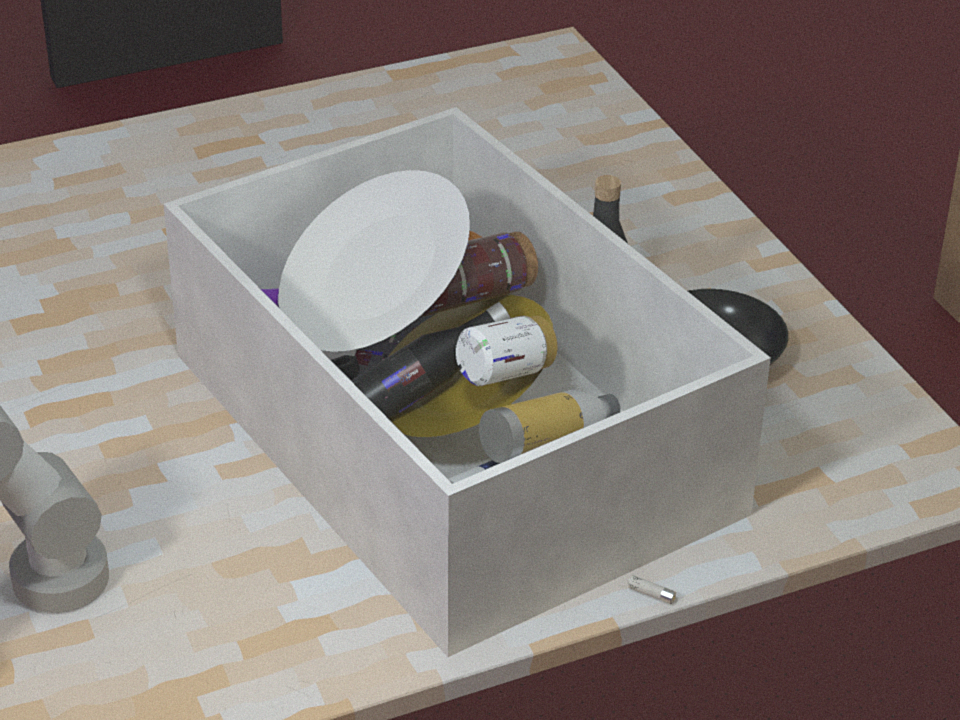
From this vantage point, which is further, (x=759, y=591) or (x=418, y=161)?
(x=418, y=161)

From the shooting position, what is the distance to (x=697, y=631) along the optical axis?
307.1 centimetres

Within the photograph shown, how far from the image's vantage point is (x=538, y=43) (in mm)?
3159

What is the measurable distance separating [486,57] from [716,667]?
95.6 centimetres

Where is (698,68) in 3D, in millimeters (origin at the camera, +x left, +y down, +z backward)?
(-454, -606, -4370)

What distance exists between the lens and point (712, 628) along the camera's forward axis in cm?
307.6

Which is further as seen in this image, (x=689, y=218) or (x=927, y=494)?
(x=689, y=218)

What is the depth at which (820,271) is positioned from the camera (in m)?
3.796

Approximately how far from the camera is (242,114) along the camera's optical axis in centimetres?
298.7

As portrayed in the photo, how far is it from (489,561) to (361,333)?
1.163 ft

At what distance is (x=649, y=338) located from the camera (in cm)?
235.8

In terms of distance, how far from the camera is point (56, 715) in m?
2.079

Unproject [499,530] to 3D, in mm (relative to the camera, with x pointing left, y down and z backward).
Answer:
(-19, 169, -2086)

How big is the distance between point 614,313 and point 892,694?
88.8 centimetres

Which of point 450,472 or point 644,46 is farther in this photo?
point 644,46

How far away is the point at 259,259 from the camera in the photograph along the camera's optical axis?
8.257ft

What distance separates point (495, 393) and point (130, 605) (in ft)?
1.528
